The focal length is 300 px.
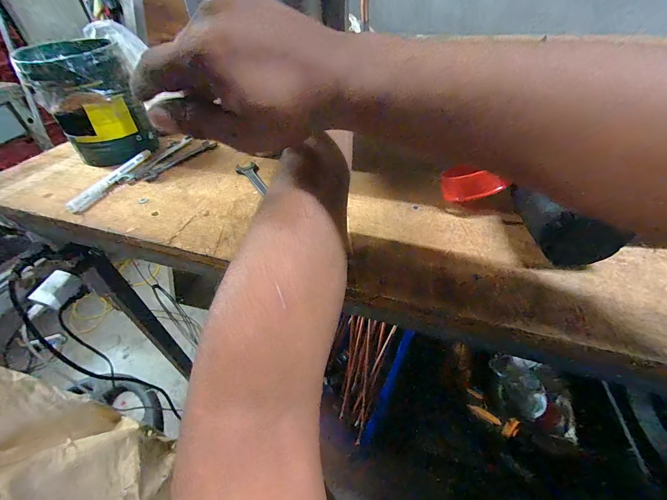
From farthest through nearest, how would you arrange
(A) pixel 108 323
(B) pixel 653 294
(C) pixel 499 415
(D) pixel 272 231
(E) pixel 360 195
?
(A) pixel 108 323
(C) pixel 499 415
(E) pixel 360 195
(B) pixel 653 294
(D) pixel 272 231

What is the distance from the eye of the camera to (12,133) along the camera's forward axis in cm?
105.8

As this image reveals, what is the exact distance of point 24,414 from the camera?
597 mm

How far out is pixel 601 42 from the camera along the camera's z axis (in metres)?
0.14

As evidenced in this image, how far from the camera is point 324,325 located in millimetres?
204

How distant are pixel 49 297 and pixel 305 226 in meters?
0.48

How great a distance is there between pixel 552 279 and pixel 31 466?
845 millimetres

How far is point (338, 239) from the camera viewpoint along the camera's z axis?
0.22 m

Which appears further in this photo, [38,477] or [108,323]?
[108,323]

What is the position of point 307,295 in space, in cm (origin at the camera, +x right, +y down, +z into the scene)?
(-1.7, 3.0, 19.3)

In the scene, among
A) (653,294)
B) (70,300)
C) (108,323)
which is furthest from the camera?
(108,323)

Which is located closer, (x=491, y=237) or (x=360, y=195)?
(x=491, y=237)

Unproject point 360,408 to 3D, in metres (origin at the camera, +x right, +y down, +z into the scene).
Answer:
(0.059, 0.350, 0.651)

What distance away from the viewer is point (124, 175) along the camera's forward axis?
0.38 metres

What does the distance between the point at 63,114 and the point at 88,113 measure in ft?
0.10

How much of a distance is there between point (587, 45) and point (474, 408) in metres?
0.67

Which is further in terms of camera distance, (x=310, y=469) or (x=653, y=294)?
(x=653, y=294)

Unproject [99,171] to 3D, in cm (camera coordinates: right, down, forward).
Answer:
(-31.8, -10.6, 40.5)

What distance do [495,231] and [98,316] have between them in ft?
4.37

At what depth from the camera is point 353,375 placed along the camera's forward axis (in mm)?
689

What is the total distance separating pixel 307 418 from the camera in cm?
17.6

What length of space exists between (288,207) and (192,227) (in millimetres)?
154

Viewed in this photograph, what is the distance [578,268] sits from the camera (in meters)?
0.25
